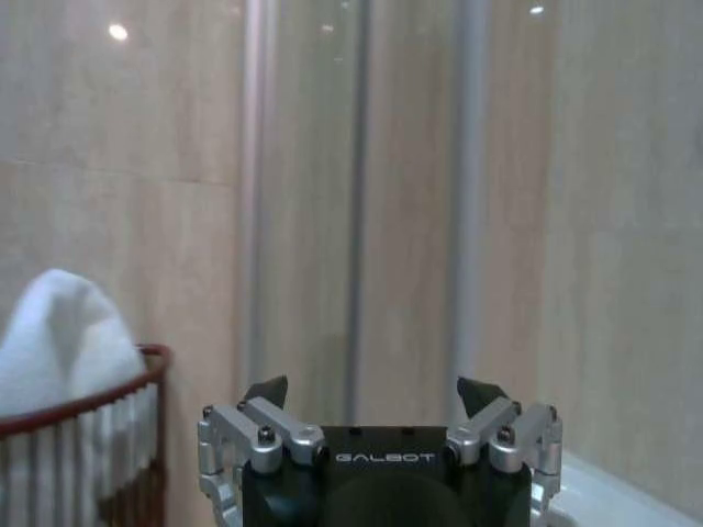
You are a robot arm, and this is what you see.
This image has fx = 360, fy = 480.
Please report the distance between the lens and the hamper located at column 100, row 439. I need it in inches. 16.0 inches.
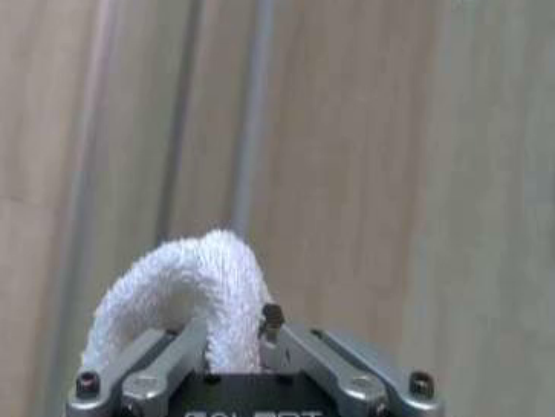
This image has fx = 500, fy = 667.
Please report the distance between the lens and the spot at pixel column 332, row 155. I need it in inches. 44.2 inches.
